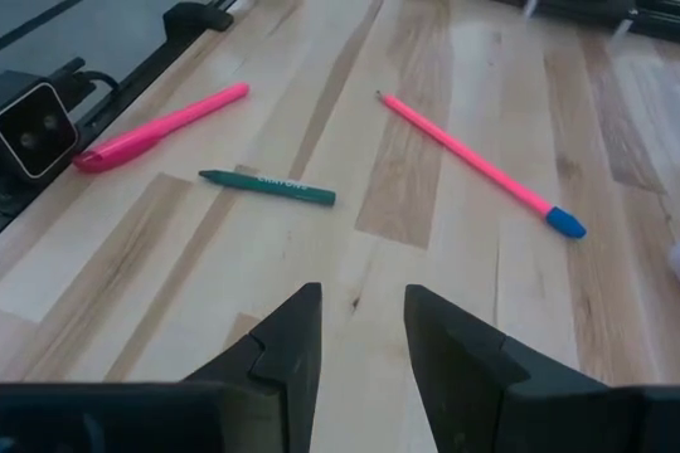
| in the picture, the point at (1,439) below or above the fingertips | below |
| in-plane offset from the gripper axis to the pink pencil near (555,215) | 0.142 m right / 0.031 m down |
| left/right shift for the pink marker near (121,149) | 0.142 m left |
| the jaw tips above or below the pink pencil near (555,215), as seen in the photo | below |
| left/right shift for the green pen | 0.039 m left |
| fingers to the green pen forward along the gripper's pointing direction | 0.158 m |
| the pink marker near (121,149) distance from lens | 0.262 m |
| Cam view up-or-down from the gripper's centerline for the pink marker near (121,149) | up |
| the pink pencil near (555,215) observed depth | 0.270 m |
